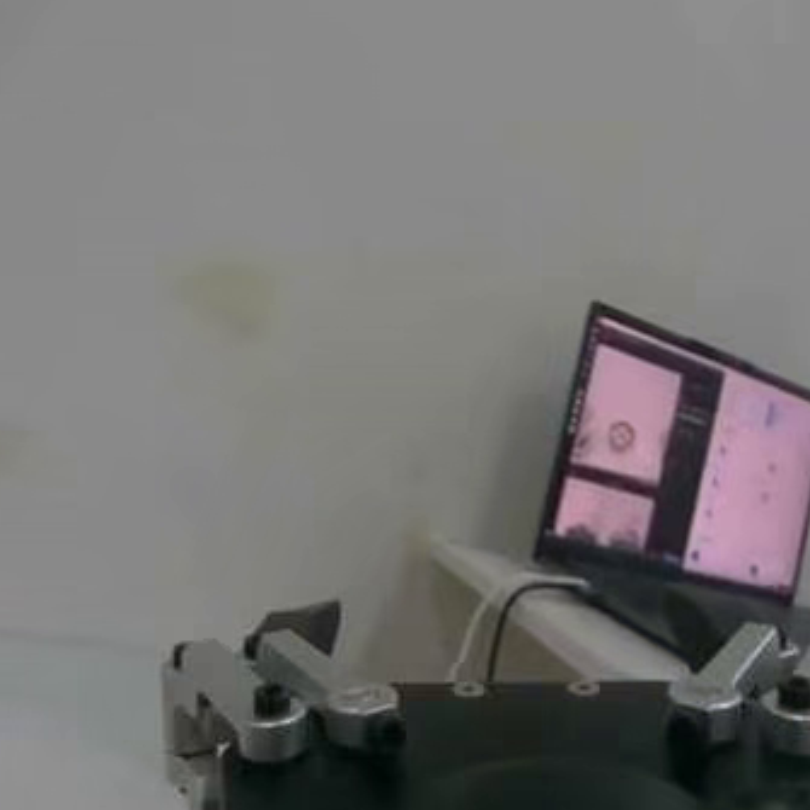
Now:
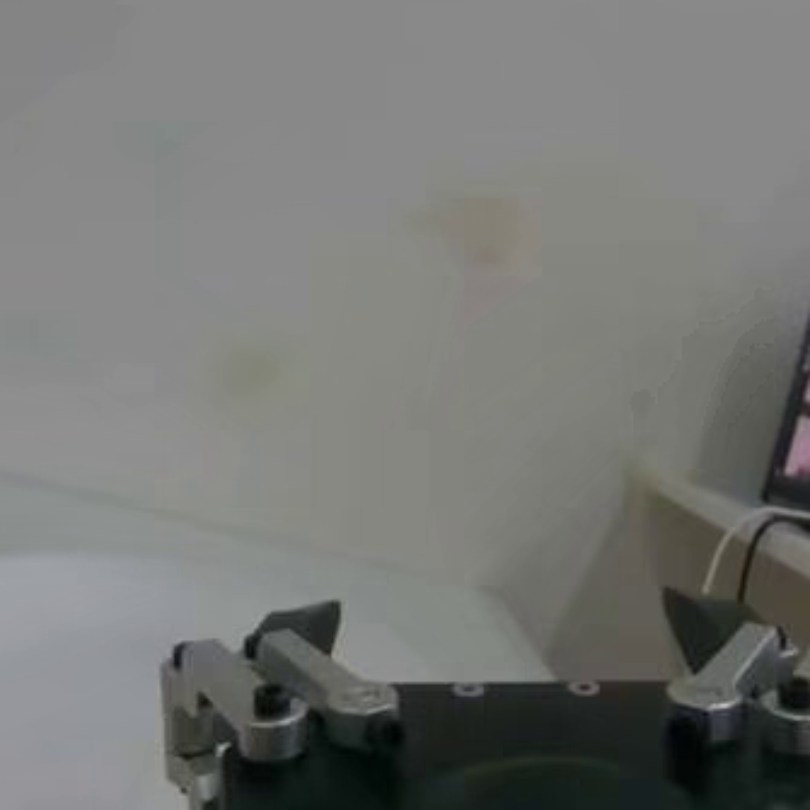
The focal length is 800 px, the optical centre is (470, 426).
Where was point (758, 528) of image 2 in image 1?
[510, 596]
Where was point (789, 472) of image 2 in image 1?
[559, 532]
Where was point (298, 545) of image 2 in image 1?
[44, 637]
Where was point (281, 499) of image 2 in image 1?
[23, 588]
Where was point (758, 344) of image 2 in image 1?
[532, 405]
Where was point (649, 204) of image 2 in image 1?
[416, 271]
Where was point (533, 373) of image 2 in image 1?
[302, 442]
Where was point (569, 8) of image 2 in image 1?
[326, 79]
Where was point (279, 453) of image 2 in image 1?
[19, 539]
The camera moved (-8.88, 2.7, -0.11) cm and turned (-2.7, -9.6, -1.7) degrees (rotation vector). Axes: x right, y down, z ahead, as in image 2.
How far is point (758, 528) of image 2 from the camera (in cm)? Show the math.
In image 1: (510, 596)
Lens distortion: small
Without the rotation = (510, 596) rotated by (2.7, 9.6, 1.7) degrees = (641, 563)
Parallax in x = 641 − 758 = -117 px
Pixels from centre = 641 − 470 = 171 px
Depth = (focal length × move right − pixels from centre × move ahead) / parallax = (800 × (-8.88) − 171 × (-0.11)) / (-117) = (-7104 − (-18.81)) / (-117) = -7085.19 / (-117) = 60.6 cm
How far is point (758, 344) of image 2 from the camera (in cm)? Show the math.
In image 1: (532, 405)
Lens distortion: small
Without the rotation = (532, 405) rotated by (2.7, 9.6, 1.7) degrees = (671, 370)
Parallax in x = 671 − 758 = -87 px
Pixels from centre = 671 − 470 = 201 px
Depth = (focal length × move right − pixels from centre × move ahead) / parallax = (800 × (-8.88) − 201 × (-0.11)) / (-87) = (-7104 − (-22.11)) / (-87) = -7081.89 / (-87) = 81.4 cm
